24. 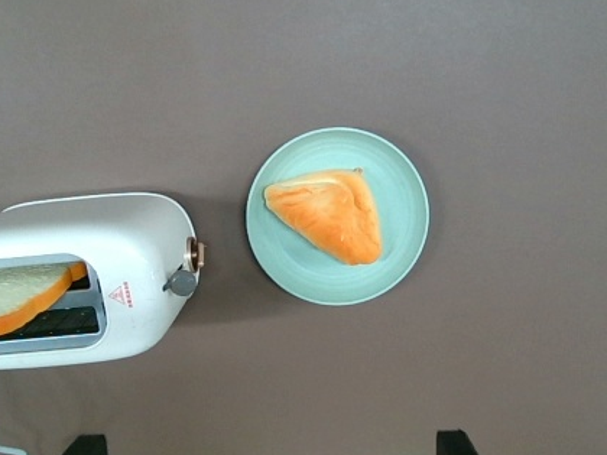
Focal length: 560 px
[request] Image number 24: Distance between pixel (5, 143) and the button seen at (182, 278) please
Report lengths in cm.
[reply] About 28.7 centimetres.
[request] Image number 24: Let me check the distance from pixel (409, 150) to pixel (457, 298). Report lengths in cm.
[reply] About 18.3 centimetres.
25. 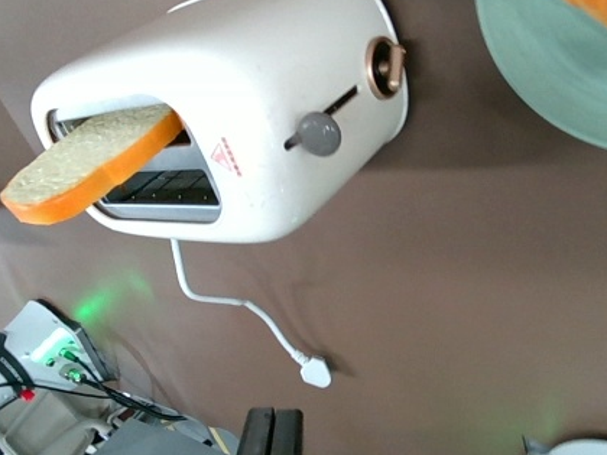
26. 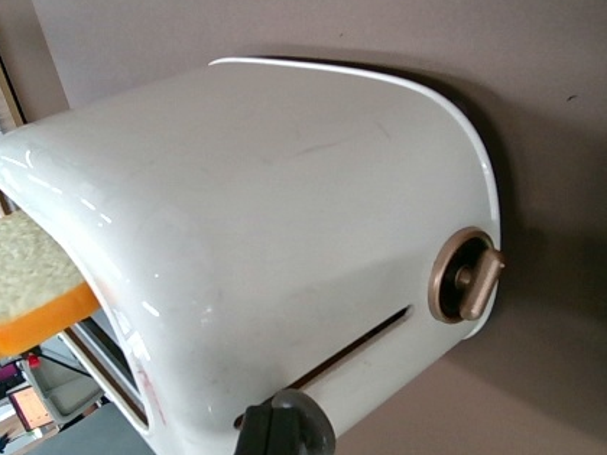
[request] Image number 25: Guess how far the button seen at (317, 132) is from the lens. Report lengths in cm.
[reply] About 27.9 centimetres.
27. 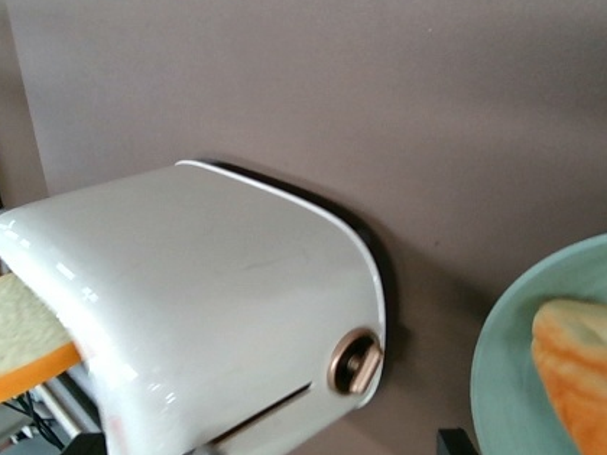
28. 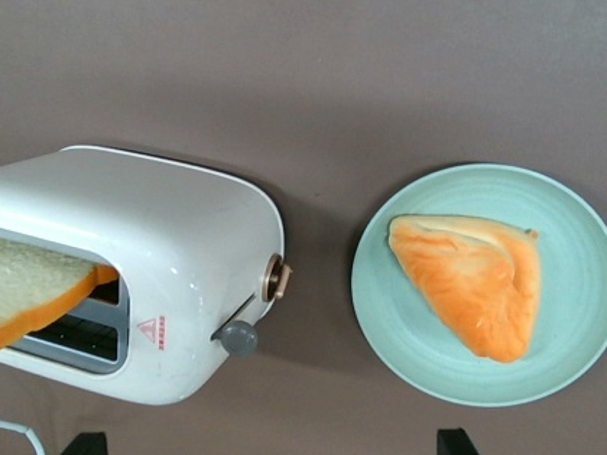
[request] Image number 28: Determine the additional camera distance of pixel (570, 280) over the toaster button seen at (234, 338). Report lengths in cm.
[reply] About 6.9 centimetres.
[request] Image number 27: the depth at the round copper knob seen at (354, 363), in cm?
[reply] About 29.4 centimetres.
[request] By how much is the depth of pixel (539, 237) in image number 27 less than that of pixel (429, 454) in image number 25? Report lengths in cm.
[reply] 42.2 centimetres.
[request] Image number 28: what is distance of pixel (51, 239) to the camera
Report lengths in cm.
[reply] About 34.0 centimetres.
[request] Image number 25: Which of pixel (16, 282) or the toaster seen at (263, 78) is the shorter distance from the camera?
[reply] The toaster seen at (263, 78).
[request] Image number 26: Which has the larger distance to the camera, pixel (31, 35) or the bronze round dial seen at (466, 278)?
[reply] Pixel (31, 35).
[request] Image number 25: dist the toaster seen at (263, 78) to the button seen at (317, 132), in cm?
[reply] About 3.8 centimetres.
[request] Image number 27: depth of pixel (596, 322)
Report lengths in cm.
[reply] About 21.5 centimetres.
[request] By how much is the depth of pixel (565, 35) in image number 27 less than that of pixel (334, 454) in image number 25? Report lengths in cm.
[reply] 59.8 centimetres.
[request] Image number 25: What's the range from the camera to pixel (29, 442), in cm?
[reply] About 209.7 centimetres.
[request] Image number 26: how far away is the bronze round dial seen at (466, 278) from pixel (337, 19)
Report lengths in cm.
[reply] About 14.5 centimetres.
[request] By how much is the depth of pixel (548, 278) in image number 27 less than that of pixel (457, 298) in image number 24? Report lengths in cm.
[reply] 41.7 centimetres.
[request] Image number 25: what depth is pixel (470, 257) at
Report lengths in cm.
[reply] About 45.8 centimetres.
